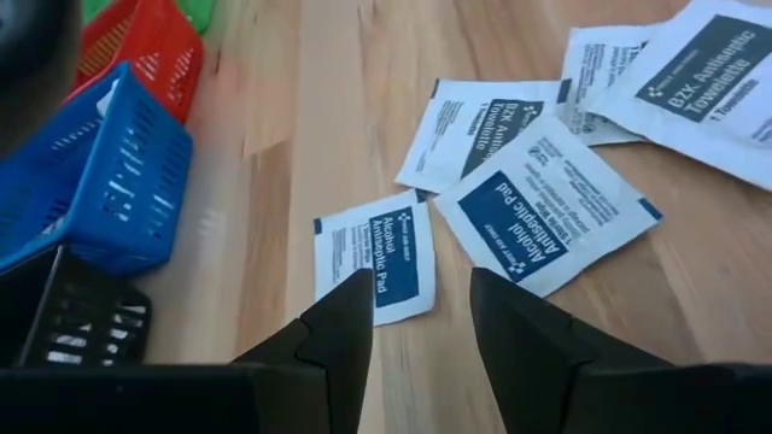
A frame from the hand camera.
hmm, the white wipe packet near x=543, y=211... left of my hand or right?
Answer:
right
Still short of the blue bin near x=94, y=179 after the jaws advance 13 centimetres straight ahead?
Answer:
Nope
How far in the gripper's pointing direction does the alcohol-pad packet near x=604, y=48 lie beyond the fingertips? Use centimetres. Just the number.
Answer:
5.4
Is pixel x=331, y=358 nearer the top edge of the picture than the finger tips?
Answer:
Nope
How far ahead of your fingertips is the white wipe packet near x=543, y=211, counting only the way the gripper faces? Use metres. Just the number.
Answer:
0.021
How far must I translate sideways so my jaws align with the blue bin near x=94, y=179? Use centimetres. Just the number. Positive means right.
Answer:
-14.8
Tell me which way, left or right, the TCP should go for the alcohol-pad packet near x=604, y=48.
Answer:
right
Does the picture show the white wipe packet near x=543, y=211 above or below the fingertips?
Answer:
Above
